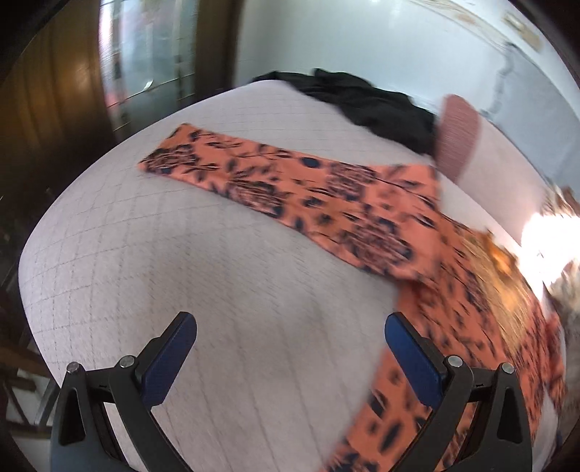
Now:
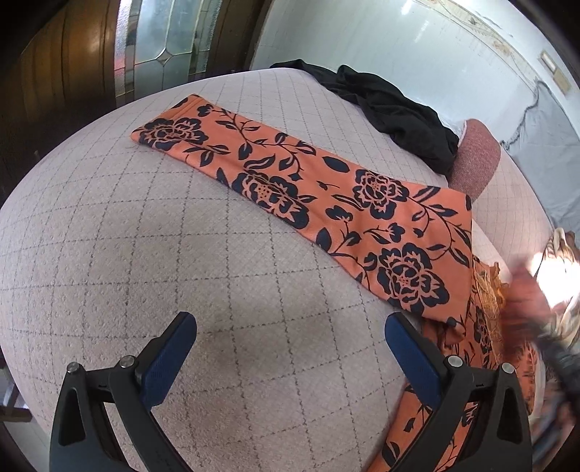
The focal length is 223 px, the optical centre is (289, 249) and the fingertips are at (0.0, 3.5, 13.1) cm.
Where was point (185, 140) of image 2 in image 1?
[183, 163]
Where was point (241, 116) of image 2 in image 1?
[226, 135]
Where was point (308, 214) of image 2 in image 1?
[286, 206]
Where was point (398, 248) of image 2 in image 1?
[368, 222]
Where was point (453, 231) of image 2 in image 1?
[420, 201]
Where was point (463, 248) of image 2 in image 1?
[430, 214]
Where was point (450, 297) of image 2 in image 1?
[418, 257]
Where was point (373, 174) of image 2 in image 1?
[345, 164]
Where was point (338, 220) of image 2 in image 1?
[313, 208]
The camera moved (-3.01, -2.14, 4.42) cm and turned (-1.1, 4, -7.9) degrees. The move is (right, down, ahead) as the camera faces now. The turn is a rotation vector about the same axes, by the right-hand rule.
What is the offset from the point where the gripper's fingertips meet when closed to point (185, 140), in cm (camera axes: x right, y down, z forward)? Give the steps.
Same point in image 1: (183, 163)
Lens distortion: too large to triangulate
Depth by eye ≈ 19.0 cm
Right of the camera ≈ -10.6 cm
Down from the camera ≈ -11.1 cm
From the fingertips = (right, down, depth) - fingertips = (-10.6, -11.1, 19.0) - (0.0, 3.5, 13.1) = (-10.6, -14.6, 5.9) cm
Is that point where the fingertips would close? no
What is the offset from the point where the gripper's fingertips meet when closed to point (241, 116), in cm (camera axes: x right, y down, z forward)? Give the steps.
Same point in image 1: (226, 135)
Lens distortion: large, but it mostly cancels out here
Without the rotation = (226, 135) rotated by (1.1, -4, 7.9) degrees = (225, 118)
Parallax in x = 225 - 241 = -16 px
Pixels from centre = 225 - 289 = -64 px
Depth = (focal length × move right - pixels from centre × move ahead) / parallax = (223 × (-3.01) - (-64) × 4.42) / (-16) = (-671.23 - (-282.88)) / (-16) = -388.35 / (-16) = 24.3 cm
Right of the camera ≈ -6.1 cm
Down from the camera ≈ -16.9 cm
From the fingertips = (right, down, depth) - fingertips = (-6.1, -16.9, 24.3) - (0.0, 3.5, 13.1) = (-6.1, -20.4, 11.2) cm
Is that point where the fingertips would close? no
